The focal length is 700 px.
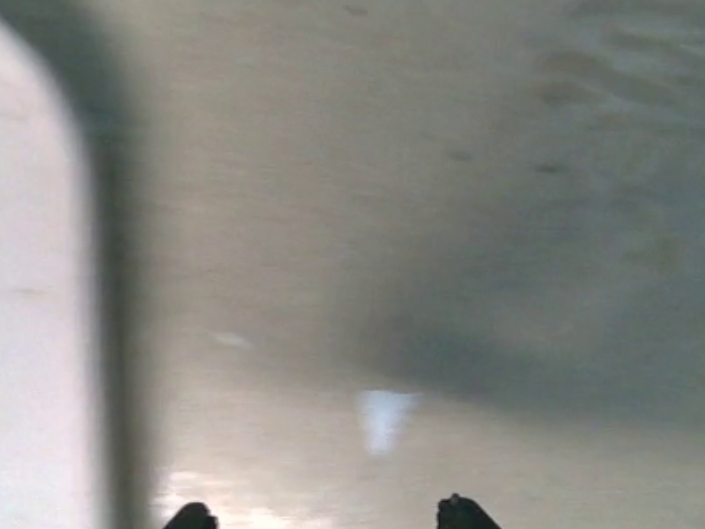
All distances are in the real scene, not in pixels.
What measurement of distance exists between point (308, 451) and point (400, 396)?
0.02 meters

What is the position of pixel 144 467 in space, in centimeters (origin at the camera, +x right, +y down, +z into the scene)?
(-4.1, 4.0, 13.4)

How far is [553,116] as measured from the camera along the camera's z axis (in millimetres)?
121

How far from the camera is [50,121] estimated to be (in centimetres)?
12.4

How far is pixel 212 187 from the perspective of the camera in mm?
125

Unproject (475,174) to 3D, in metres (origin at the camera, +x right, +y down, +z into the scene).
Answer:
(0.021, -0.015, 0.123)

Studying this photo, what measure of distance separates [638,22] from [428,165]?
0.04m

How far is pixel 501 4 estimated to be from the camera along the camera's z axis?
11.9 cm

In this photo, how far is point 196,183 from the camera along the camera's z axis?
12.5cm

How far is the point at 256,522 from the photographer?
13.4 cm

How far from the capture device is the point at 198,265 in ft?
0.42

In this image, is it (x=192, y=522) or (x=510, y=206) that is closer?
(x=192, y=522)

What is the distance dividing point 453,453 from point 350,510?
0.02 metres

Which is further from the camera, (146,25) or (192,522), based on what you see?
(146,25)

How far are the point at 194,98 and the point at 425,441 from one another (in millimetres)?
75

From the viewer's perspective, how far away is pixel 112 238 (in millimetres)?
126

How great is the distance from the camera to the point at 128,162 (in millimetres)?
125

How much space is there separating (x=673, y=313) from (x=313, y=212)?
6.6 centimetres

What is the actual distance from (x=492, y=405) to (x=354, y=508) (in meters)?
0.03

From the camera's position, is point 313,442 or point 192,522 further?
point 313,442

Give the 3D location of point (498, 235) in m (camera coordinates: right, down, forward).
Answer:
(0.026, -0.005, 0.124)
